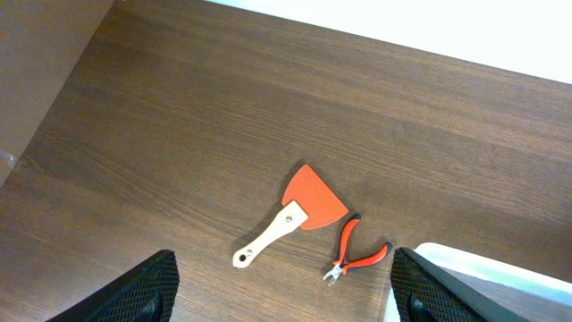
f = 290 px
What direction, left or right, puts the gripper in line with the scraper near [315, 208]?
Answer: right
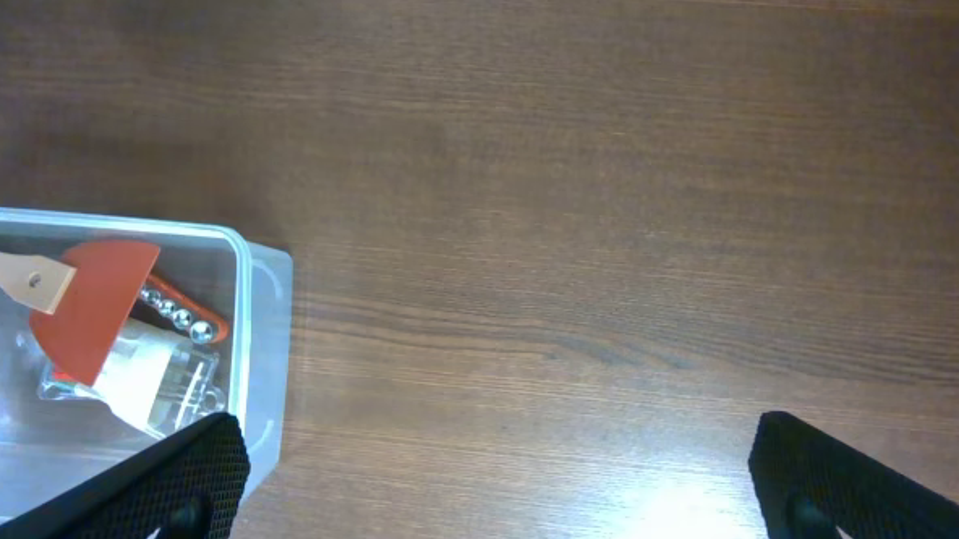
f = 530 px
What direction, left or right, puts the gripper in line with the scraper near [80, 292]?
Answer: left
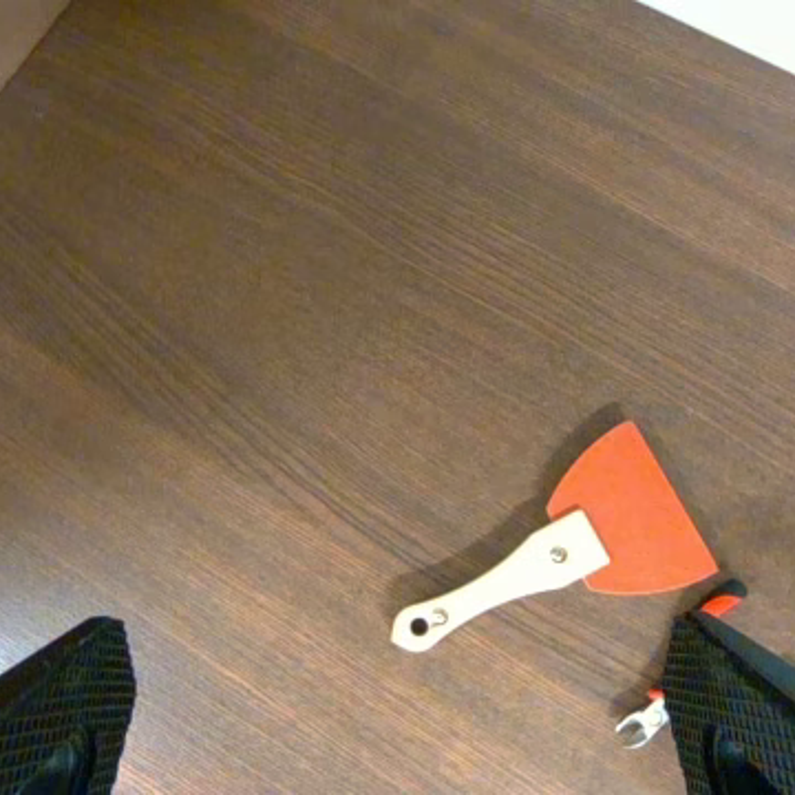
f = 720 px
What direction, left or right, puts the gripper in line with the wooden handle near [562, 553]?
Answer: right
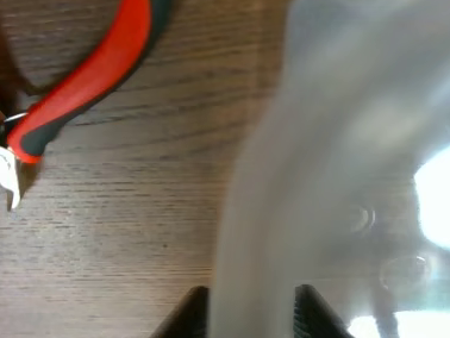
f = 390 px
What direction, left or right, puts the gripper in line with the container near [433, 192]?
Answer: right
